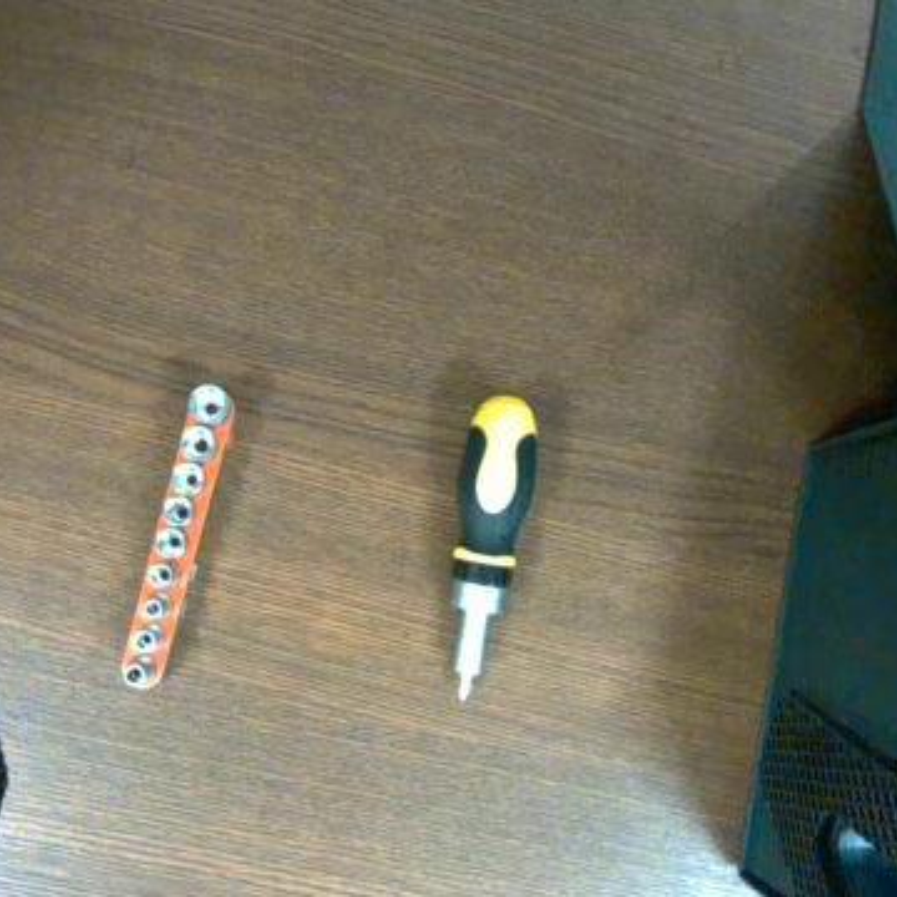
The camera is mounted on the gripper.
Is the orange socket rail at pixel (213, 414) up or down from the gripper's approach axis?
Down.

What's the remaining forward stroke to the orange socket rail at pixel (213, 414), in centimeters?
22.4 cm.

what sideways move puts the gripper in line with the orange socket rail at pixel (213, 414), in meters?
0.069 m to the left.

